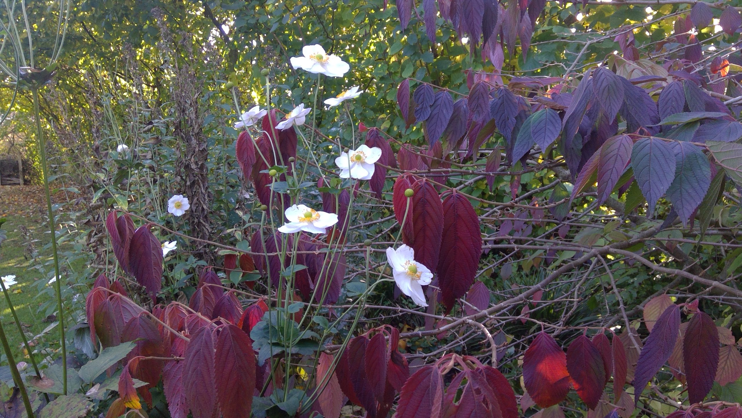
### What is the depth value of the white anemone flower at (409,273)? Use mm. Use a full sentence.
From the lens, the white anemone flower at (409,273) is about 540 millimeters away.

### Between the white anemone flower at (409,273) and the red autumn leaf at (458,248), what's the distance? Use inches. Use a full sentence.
The white anemone flower at (409,273) and the red autumn leaf at (458,248) sit about 2.1 inches from each other.

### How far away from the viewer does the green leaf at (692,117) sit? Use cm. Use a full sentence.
The depth of the green leaf at (692,117) is 54.7 centimeters.

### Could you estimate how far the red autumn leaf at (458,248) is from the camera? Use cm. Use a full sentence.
Relative to the camera, the red autumn leaf at (458,248) sits at a depth of 53.5 centimeters.

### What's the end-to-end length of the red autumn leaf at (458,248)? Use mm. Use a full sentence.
The estimated length of the red autumn leaf at (458,248) is 110 millimeters.

